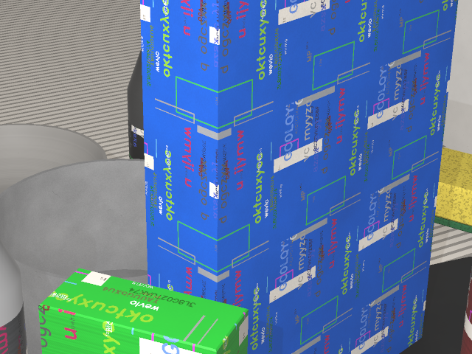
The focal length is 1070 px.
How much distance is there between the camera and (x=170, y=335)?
18.85 inches

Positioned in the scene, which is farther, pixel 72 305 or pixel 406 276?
pixel 406 276

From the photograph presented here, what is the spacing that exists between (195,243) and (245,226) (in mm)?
27

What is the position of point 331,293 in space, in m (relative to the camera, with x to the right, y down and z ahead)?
(0.057, 0.070, 0.640)

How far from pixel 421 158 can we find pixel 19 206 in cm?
28.2

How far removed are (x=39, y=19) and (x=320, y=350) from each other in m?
0.846

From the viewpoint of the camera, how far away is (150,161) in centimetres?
56.0

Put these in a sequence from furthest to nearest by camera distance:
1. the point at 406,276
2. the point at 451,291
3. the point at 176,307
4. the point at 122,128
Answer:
the point at 122,128, the point at 451,291, the point at 406,276, the point at 176,307

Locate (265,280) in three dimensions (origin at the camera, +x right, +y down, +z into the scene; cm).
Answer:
(1.6, 5.7, 58.5)

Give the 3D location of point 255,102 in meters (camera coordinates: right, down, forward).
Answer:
(0.010, -0.037, 0.530)

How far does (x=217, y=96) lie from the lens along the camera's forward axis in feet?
1.667

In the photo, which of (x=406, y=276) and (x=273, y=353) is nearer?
(x=273, y=353)

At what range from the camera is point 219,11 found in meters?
0.489

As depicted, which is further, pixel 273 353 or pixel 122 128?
pixel 122 128

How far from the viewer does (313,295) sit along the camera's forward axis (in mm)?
626

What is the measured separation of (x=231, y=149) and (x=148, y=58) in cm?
6.2

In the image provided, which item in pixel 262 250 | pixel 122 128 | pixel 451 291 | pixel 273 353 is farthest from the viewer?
pixel 122 128

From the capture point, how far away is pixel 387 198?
0.653 metres

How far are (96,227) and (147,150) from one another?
9.98 inches

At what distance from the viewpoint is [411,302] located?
0.720 meters

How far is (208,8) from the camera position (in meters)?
0.493

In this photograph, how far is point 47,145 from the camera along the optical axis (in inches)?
37.86

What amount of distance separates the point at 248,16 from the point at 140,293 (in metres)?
0.141
